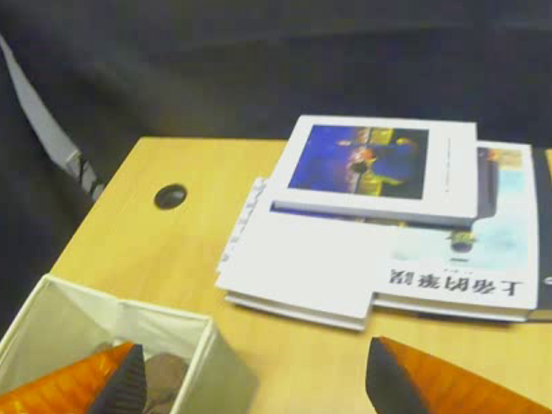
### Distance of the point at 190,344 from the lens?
Depth: 38.3 centimetres.

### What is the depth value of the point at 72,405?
Estimated at 9.9 centimetres.

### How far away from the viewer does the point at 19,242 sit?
That's 90.3 centimetres.

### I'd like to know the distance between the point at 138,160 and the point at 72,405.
It's about 72.7 centimetres.

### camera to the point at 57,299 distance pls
39.5 centimetres.

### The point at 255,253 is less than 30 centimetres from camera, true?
Nope.

